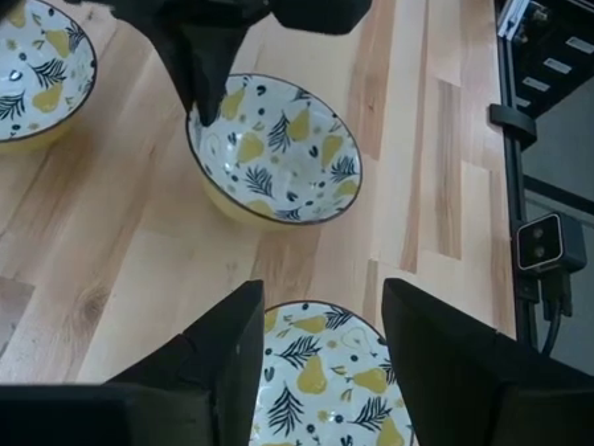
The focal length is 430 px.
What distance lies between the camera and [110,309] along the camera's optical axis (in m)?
0.272

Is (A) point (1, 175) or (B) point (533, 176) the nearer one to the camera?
(A) point (1, 175)

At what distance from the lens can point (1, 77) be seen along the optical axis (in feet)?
0.997

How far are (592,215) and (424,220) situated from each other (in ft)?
6.135

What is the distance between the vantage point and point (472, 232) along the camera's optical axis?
40.0 centimetres

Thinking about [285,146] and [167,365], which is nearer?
[167,365]

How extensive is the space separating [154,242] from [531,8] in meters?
0.636

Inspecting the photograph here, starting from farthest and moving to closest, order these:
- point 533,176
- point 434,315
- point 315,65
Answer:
point 533,176, point 315,65, point 434,315

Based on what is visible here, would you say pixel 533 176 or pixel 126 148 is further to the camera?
pixel 533 176

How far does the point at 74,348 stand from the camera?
10.09 inches

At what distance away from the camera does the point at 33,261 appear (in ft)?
0.885

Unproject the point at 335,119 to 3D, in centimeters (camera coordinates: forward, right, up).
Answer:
(32.5, 2.9, 7.8)

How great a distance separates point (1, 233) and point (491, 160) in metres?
0.438

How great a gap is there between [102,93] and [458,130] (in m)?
0.344

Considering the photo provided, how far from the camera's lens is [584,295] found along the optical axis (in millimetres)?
1637

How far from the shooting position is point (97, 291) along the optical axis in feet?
0.901

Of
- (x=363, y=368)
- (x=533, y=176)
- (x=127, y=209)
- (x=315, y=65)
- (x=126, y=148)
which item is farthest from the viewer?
(x=533, y=176)

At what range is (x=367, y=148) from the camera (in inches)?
15.80

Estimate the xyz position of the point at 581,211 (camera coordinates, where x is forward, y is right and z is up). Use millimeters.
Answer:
(1841, 1216, 51)

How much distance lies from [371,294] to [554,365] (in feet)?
0.905

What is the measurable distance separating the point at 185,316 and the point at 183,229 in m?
0.064

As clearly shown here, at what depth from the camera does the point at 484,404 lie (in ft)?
0.206

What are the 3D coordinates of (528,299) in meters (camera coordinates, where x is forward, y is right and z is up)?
(0.379, 0.204, -0.068)
